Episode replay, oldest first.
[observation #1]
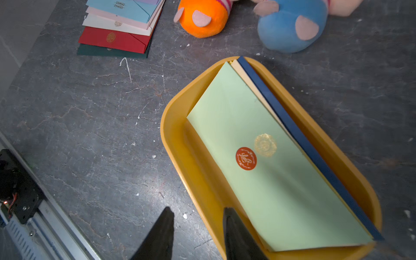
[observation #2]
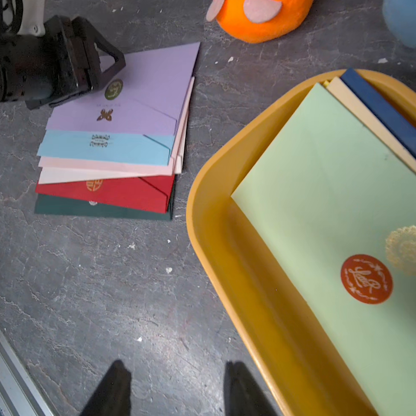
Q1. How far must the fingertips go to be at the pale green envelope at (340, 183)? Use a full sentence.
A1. The straight-line distance between the gripper tips and the pale green envelope at (340, 183) is 15.1 cm.

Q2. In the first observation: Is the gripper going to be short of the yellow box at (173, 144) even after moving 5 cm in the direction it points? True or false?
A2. true

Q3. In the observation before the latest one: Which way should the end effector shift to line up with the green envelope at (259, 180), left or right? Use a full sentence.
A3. Measured against the claw, the green envelope at (259, 180) lies right.

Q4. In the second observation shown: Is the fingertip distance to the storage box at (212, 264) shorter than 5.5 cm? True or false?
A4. false

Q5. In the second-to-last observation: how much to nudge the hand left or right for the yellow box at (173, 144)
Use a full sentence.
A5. The horizontal offset in the image from the tool tip to the yellow box at (173, 144) is 4.1 cm to the left.

